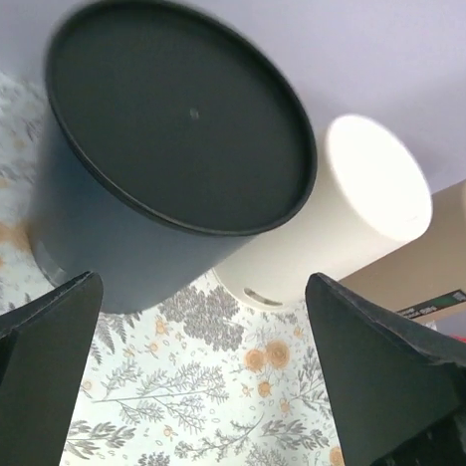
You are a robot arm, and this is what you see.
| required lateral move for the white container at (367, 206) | right |
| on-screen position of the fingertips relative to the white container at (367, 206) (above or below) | below |
